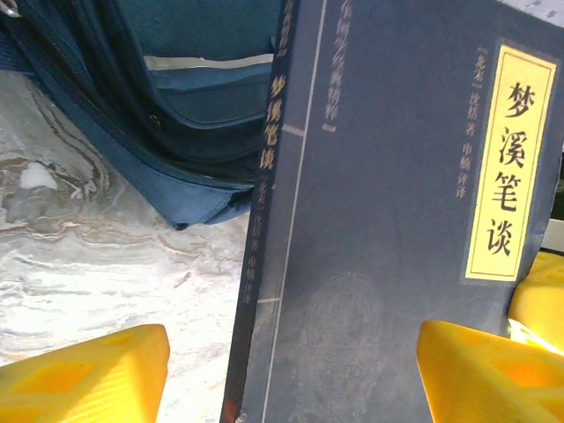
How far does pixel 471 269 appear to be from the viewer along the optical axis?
0.132m

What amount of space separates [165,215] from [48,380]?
22.9cm

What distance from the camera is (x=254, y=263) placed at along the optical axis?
0.321 feet

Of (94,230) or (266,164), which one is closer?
(266,164)

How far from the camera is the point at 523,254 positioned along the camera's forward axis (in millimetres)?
139

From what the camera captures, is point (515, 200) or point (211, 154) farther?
point (211, 154)

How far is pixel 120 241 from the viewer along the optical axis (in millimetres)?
274

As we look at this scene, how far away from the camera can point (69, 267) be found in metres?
0.238

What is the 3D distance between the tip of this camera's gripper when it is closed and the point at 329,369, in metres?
0.029

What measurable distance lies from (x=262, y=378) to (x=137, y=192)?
234mm

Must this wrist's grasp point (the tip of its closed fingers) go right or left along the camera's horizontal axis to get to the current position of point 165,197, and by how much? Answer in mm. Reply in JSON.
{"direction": "left", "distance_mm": 91}

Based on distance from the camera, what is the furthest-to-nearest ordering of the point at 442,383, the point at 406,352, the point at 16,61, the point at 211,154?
the point at 211,154
the point at 16,61
the point at 406,352
the point at 442,383

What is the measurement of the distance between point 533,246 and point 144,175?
230 mm

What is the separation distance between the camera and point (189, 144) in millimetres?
282

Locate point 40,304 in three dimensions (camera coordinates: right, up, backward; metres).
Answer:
(-0.154, -0.060, -0.220)

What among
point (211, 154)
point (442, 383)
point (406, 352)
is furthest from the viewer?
point (211, 154)

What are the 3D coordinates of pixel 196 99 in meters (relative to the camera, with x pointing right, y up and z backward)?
(-0.067, 0.091, -0.278)

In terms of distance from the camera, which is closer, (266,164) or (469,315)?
(266,164)

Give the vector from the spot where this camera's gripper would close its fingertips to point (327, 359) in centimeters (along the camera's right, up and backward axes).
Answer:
(1.3, -1.3, -1.8)

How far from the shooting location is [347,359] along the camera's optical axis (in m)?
0.115

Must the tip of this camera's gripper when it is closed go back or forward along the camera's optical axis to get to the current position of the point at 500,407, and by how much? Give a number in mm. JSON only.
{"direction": "back", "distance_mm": 35}

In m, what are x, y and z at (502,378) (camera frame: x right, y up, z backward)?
(0.040, -0.030, -0.062)

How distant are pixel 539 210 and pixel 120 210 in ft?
0.891

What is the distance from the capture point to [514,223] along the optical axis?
0.135 m

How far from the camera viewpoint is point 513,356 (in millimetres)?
70

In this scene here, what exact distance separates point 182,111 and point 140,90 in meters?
0.035

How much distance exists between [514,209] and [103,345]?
0.482 feet
